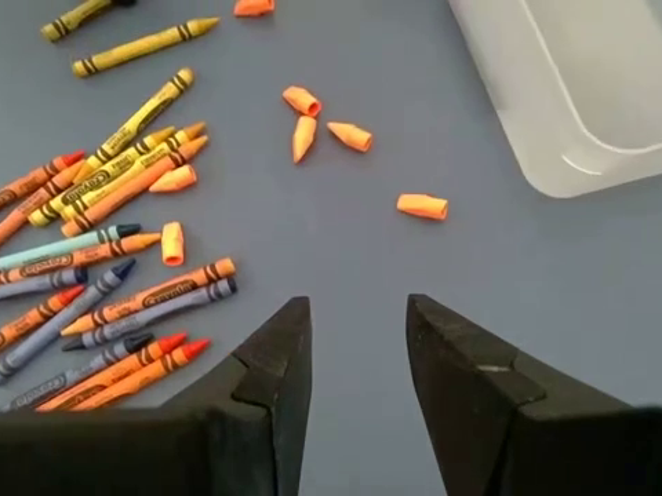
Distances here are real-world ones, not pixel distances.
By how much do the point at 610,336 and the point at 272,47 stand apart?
0.780 feet

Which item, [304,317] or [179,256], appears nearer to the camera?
[304,317]

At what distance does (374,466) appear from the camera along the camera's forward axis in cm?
20.1

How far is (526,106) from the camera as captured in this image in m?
0.213

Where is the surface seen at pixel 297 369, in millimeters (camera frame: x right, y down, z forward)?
(-6, 22, 80)

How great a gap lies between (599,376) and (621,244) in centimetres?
6.7

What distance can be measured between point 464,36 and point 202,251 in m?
0.194

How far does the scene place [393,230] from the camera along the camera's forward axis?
23.3cm

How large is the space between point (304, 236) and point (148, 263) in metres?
0.083

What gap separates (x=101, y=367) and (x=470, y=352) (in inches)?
7.74

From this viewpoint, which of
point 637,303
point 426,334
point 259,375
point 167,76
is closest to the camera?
point 259,375

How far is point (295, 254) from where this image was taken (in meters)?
0.230

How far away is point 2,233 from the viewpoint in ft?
0.764

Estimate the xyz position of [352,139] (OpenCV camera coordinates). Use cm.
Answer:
(1.1, -5.7, 23.9)

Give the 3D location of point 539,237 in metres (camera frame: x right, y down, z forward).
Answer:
(0.105, -0.005, 0.229)

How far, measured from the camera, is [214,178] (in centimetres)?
24.4

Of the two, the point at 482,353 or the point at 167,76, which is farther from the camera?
the point at 167,76

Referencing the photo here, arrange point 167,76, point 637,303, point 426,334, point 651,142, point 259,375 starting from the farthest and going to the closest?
1. point 167,76
2. point 651,142
3. point 637,303
4. point 426,334
5. point 259,375

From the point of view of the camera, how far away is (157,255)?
0.762 feet

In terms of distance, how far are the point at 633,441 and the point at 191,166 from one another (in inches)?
9.43

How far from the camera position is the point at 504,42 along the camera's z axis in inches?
8.51

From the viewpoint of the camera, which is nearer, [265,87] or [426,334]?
[426,334]

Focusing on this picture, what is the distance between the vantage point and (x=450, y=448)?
0.266 ft
